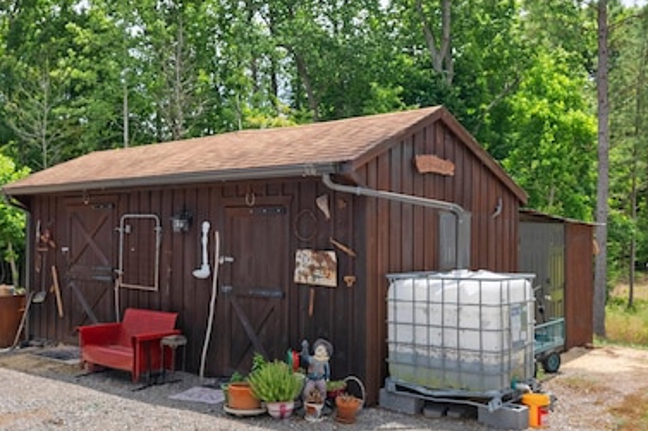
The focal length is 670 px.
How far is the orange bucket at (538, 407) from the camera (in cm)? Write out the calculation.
Opposite edges: (536, 392), (536, 428)
True size ≈ 34.0 cm
Size in the image = 428 − 392 = 36 px
Distance = focal length × true size / size in the image = 670 × 34.0 / 36 = 632.8 cm
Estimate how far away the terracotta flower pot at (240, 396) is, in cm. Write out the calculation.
Opposite edges: (224, 401), (261, 401)
True size ≈ 34.7 cm
Size in the image = 261 − 224 = 37 px
Distance = focal length × true size / size in the image = 670 × 34.7 / 37 = 628.4 cm
